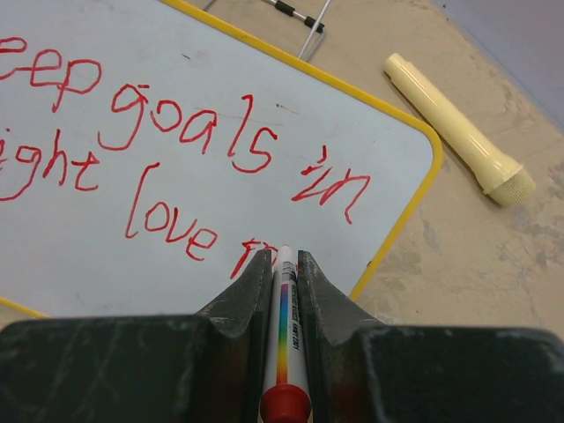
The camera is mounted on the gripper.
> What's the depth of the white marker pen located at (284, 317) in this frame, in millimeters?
roughly 98 mm
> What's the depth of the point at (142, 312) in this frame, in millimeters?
roughly 275 mm
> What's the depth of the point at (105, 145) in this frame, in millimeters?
roughly 229 mm
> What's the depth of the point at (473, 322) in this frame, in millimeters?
roughly 371 mm
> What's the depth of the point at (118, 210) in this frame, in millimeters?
roughly 245 mm
